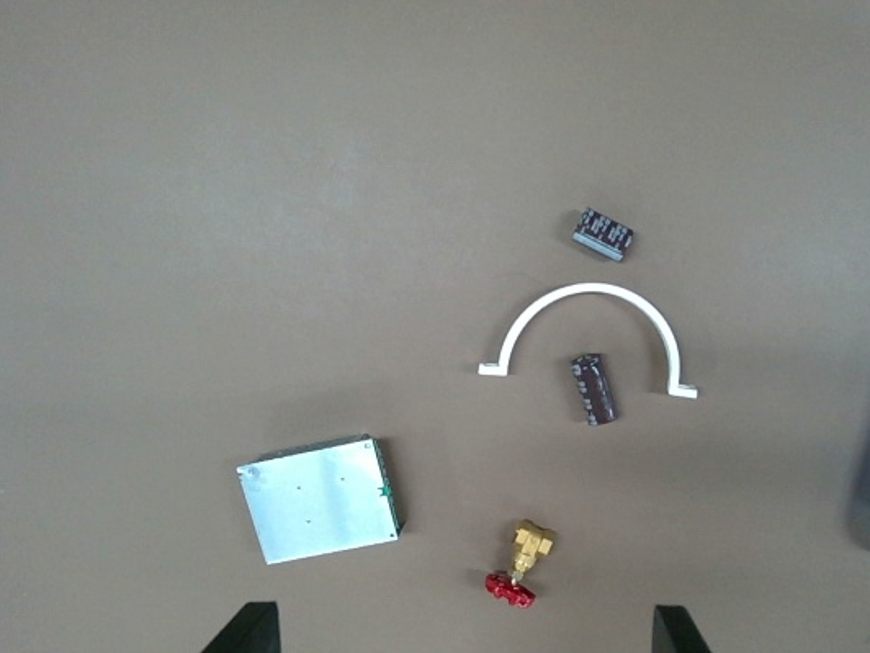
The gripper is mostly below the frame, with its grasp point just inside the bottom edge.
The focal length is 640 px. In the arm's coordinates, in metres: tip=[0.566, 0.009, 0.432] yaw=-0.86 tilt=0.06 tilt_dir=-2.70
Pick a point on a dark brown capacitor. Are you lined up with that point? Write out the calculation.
Dark brown capacitor: at (589, 372)
Spot straight below the gripper: (502, 396)
Gap right in the picture ≈ 0.079 m
Gap up in the picture ≈ 0.024 m
Picture right, in the arm's axes = (cos(yaw), sin(yaw)) = (cos(-0.86), sin(-0.86)) = (0.652, -0.758)
Picture up, in the arm's axes = (-sin(yaw), cos(yaw)) = (0.758, 0.652)
Move = gap right · picture right + gap up · picture up = 0.079 · (0.652, -0.758) + 0.024 · (0.758, 0.652) = (0.070, -0.044) m
Goal = tip + move = (0.566, 0.009) + (0.070, -0.044) = (0.636, -0.035) m
Distance to move = √(0.070² + (-0.044)²) = 0.083 m
Lined up (within 0.02 m)? 0.083 ≥ 0.02, so no
